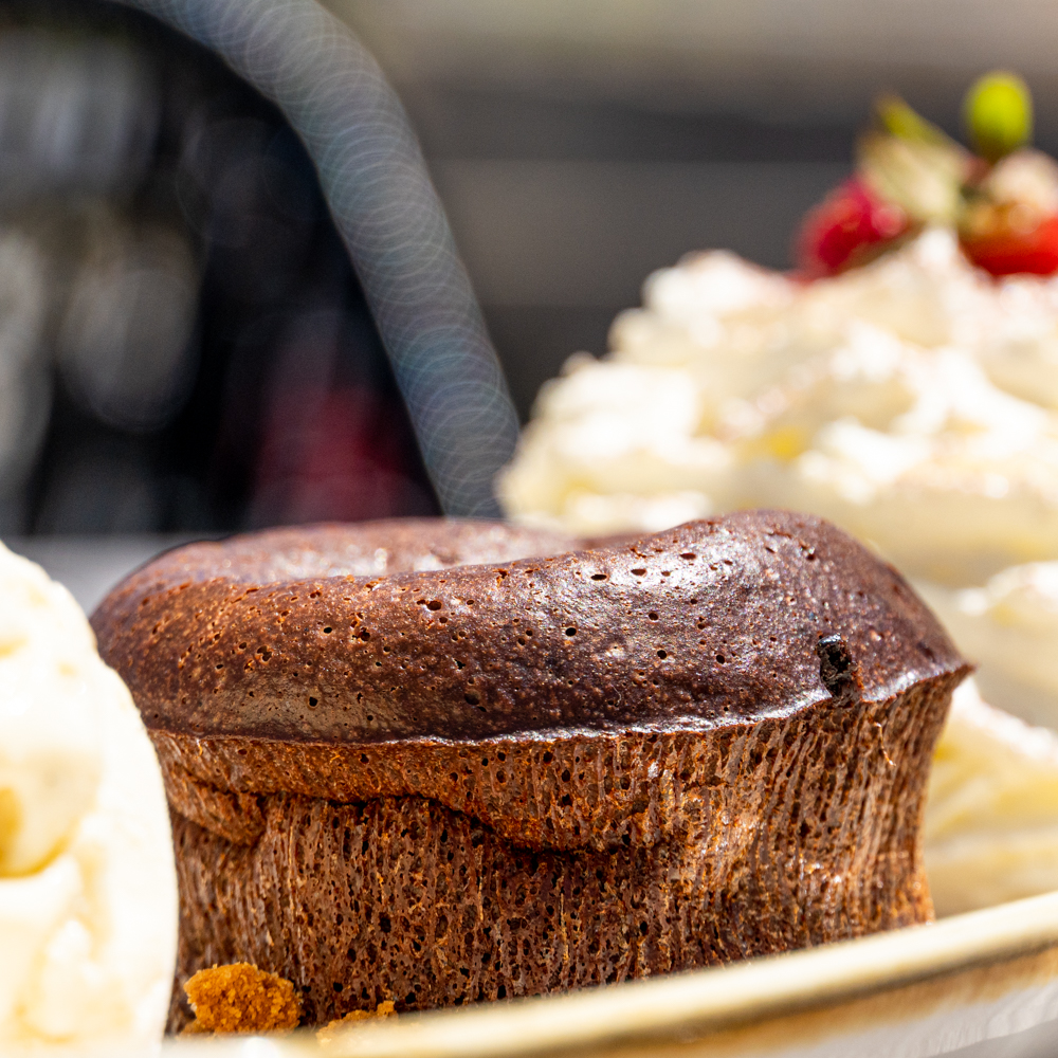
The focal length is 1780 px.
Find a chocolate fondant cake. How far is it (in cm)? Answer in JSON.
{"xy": [531, 753], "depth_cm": 14.4}
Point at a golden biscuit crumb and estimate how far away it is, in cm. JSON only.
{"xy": [241, 1001], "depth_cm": 15.2}
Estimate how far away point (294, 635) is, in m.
0.15
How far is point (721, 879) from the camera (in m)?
0.15
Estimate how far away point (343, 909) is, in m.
0.15
